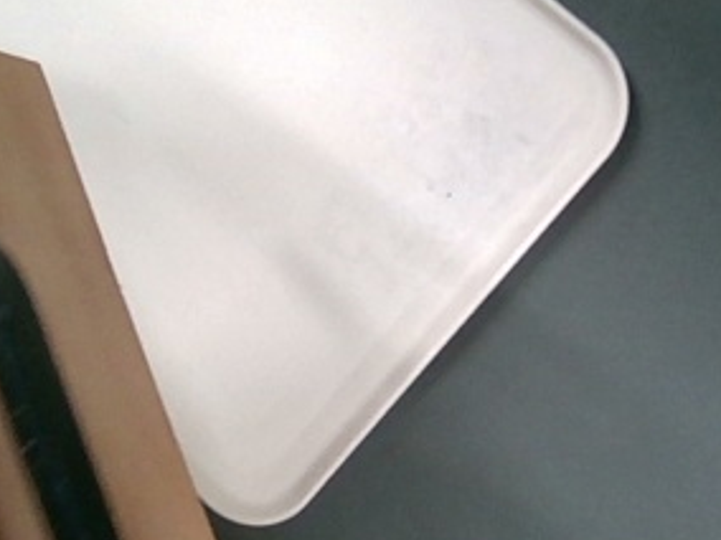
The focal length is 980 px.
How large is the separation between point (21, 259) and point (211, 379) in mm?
231

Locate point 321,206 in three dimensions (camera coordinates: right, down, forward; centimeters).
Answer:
(-1.7, -2.8, 43.9)

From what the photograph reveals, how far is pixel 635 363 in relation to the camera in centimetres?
40.8

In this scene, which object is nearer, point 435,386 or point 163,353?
point 435,386

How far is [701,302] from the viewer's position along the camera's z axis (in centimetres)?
39.8

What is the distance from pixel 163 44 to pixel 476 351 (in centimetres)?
20.0

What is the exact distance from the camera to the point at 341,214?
1.432 ft

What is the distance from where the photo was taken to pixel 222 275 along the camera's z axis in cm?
45.4

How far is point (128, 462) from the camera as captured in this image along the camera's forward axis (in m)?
0.23

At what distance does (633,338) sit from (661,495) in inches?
2.69

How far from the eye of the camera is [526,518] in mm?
426

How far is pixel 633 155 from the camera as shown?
0.40m

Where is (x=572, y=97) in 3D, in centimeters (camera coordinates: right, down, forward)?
(8.9, -7.2, 40.6)

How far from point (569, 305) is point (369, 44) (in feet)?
0.47

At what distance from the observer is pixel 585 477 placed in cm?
41.7

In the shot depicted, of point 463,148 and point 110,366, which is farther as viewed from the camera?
point 463,148

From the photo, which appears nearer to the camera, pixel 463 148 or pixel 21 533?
pixel 21 533

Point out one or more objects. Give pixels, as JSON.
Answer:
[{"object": "black wire handle", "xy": [54, 495]}]
